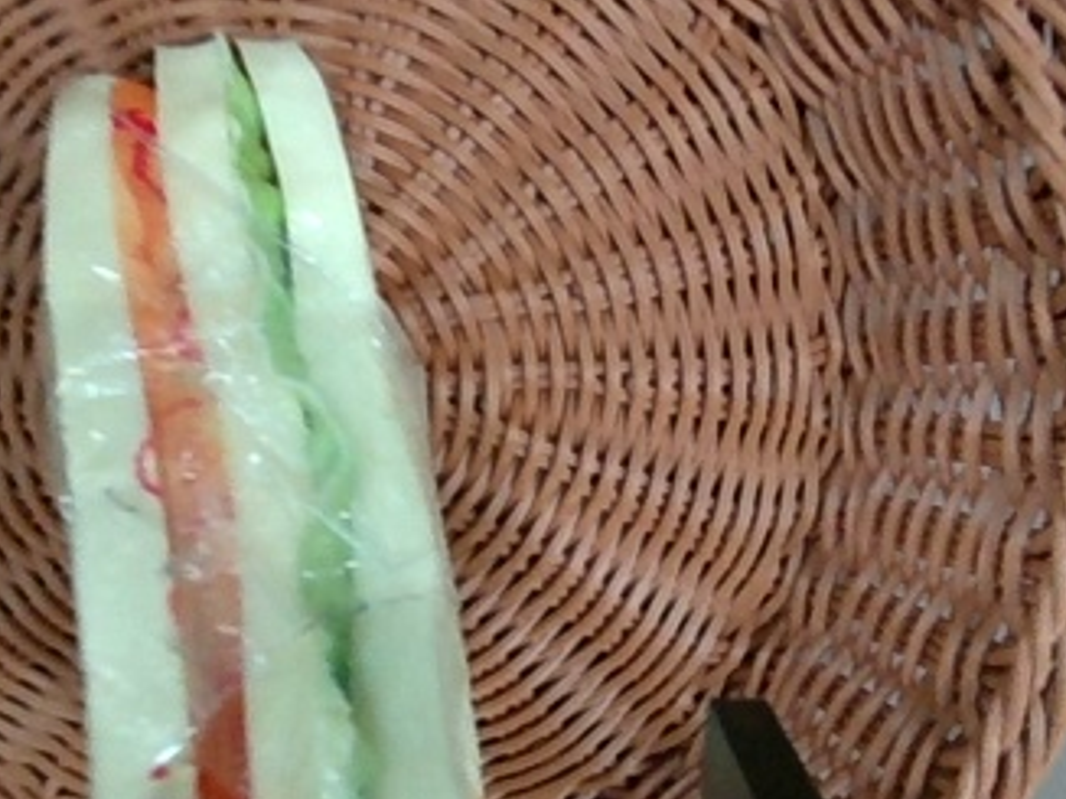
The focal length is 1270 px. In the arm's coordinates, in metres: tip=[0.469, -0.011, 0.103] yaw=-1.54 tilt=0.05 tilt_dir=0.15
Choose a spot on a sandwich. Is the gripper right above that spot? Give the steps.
Sandwich: at (252, 559)
Where the gripper would land: (342, 718)
Offset right in the picture ≈ -0.011 m
Offset up in the picture ≈ 0.020 m
Picture right, in the arm's axes = (cos(yaw), sin(yaw)) = (cos(-1.54), sin(-1.54)) = (0.031, -1.000)
Picture up, in the arm's axes = (-sin(yaw), cos(yaw)) = (1.000, 0.031)
Move = offset right × picture right + offset up × picture up = -0.011 × (0.031, -1.000) + 0.020 × (1.000, 0.031) = (0.020, 0.012) m
Target = tip + move = (0.469, -0.011) + (0.020, 0.012) = (0.489, 0.001) m
Length of the move = √(0.020² + 0.012²) = 0.023 m
Lined up (within 0.02 m)? 0.023 ≥ 0.02, so no
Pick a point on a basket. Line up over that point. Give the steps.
Basket: at (790, 167)
Where the gripper would land: (342, 718)
Offset right in the picture ≈ 0.082 m
Offset up in the picture ≈ 0.070 m
Picture right, in the arm's axes = (cos(yaw), sin(yaw)) = (cos(-1.54), sin(-1.54)) = (0.031, -1.000)
Picture up, in the arm's axes = (-sin(yaw), cos(yaw)) = (1.000, 0.031)
Move = offset right × picture right + offset up × picture up = 0.082 × (0.031, -1.000) + 0.070 × (1.000, 0.031) = (0.073, -0.080) m
Target = tip + move = (0.469, -0.011) + (0.073, -0.080) = (0.542, -0.091) m
Length of the move = √(0.073² + (-0.080)²) = 0.108 m
Lined up already (within 0.02 m)? 0.108 ≥ 0.02, so no
